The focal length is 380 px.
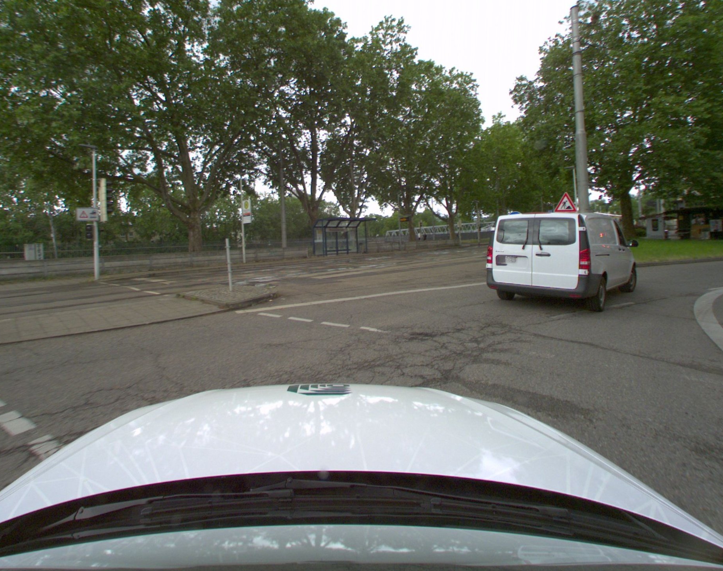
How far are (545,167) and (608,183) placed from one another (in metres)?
4.55

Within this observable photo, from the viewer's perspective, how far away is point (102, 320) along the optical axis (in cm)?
613

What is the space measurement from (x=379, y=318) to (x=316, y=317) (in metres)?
1.09

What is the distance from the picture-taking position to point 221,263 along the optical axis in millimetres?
19958

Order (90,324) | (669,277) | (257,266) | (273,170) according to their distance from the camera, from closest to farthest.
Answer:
(90,324) → (669,277) → (257,266) → (273,170)

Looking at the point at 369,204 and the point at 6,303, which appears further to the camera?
the point at 369,204

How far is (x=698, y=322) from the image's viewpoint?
702cm

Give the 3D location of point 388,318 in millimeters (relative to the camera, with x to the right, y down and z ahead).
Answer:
(422, 536, 6783)

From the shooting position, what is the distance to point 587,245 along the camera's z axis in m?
7.09

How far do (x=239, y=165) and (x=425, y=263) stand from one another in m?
17.2

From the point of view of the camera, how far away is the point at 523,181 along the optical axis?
68.4 m

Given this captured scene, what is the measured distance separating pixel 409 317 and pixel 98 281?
11.6m

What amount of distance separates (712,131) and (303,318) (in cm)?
3489

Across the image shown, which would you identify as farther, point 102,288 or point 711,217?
point 711,217

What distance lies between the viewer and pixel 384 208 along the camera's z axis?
5324cm

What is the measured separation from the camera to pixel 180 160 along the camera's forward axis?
22.6 m

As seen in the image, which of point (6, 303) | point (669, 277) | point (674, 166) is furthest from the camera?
point (674, 166)

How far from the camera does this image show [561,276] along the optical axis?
23.8 ft

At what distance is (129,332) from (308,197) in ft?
89.3

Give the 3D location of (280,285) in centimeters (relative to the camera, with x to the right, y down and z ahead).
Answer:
(-230, 1, 1041)

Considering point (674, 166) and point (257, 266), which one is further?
point (674, 166)

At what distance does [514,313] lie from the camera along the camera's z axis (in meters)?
7.45

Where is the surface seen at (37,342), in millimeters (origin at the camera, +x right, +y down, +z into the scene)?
(-4521, 802, 4909)
